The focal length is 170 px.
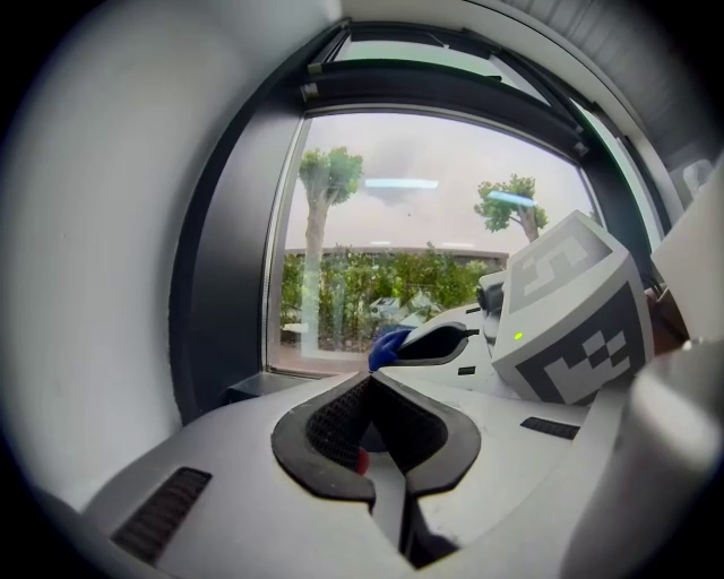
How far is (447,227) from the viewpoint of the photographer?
0.300 m

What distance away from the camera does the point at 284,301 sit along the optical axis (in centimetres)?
27.0

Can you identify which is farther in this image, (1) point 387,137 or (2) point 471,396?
(1) point 387,137

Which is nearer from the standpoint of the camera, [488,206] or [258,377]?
[258,377]

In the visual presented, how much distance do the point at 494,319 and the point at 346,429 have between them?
10.9 cm

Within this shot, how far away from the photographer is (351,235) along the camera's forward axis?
0.975 ft

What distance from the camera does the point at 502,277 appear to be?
0.330 ft

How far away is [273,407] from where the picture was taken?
0.059 metres

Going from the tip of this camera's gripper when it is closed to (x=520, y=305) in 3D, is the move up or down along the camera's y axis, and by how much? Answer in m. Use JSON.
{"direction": "up", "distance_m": 0.046}

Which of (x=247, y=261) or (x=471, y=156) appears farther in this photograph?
(x=471, y=156)

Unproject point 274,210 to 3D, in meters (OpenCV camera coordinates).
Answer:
(-0.155, -0.126, 0.242)

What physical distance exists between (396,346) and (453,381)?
0.072 metres

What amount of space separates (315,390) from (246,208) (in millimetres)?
230

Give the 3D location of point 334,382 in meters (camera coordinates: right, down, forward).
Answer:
(-0.020, 0.054, 0.089)

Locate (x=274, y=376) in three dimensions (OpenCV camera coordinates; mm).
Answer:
(-142, 131, 218)

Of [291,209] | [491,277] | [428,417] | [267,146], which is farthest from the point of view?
[291,209]

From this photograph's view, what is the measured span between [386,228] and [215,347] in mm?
307

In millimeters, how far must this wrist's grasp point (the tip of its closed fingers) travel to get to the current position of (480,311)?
93

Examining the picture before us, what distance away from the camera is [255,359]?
0.206m

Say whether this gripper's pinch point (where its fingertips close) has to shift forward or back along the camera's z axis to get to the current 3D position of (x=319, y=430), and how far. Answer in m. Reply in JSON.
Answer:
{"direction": "back", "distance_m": 0.051}

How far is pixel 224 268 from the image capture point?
15.9 cm

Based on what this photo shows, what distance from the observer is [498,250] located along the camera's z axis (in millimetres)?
288

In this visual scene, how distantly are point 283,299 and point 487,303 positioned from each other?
28.1cm

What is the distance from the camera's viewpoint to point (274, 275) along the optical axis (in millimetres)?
253

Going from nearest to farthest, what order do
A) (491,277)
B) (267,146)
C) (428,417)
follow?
(428,417) < (491,277) < (267,146)

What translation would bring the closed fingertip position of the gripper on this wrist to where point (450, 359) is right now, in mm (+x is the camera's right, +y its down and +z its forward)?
(50, -3, 0)

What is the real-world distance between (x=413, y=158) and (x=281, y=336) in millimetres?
437
